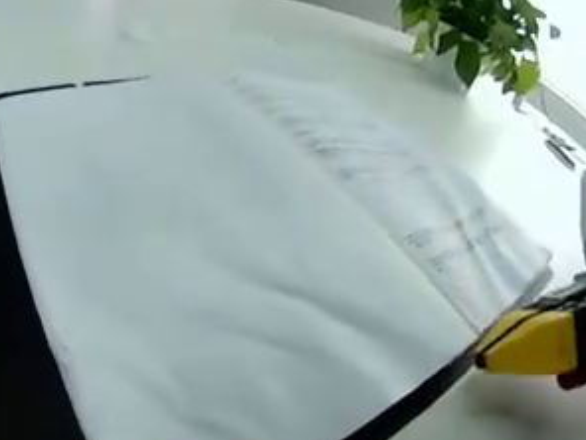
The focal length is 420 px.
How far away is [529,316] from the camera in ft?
0.574

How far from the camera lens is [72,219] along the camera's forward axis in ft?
0.573

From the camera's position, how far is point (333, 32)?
85.1cm

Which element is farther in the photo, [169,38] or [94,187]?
[169,38]

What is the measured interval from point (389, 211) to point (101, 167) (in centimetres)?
17.7

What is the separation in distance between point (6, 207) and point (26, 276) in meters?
0.049

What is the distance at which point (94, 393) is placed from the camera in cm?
11.7

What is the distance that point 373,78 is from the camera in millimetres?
603

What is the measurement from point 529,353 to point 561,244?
1.030 ft

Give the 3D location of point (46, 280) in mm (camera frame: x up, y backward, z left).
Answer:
(-22, -144, 98)

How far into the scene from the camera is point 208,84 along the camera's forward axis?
0.338 meters

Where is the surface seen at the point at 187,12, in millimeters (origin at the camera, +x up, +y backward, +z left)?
(343, -607, 153)

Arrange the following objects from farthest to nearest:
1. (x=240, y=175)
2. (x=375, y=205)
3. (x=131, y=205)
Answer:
1. (x=375, y=205)
2. (x=240, y=175)
3. (x=131, y=205)

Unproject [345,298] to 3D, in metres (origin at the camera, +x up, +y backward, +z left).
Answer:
(-0.036, -0.192, -0.025)

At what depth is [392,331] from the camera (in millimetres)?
186

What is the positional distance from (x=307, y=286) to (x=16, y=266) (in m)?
0.129

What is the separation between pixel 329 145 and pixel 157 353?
0.217m

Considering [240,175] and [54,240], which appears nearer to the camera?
[54,240]

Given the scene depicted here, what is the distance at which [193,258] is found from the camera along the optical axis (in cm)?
18.0

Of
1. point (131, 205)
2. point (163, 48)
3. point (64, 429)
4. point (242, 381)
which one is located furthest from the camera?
point (163, 48)

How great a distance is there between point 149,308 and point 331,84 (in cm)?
38.6

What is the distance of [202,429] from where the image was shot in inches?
4.81

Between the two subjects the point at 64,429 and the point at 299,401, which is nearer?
the point at 64,429
